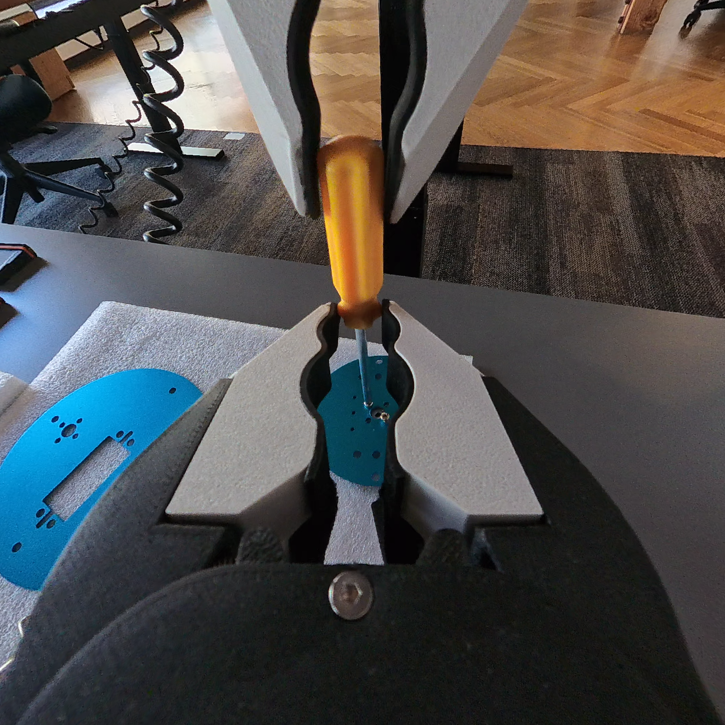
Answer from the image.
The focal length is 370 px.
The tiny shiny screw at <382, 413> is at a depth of 8.1 inches.
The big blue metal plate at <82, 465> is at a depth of 8.2 inches.
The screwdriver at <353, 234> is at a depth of 4.0 inches.
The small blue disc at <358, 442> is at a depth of 7.8 inches.
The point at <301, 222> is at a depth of 57.9 inches.
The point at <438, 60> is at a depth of 2.7 inches.
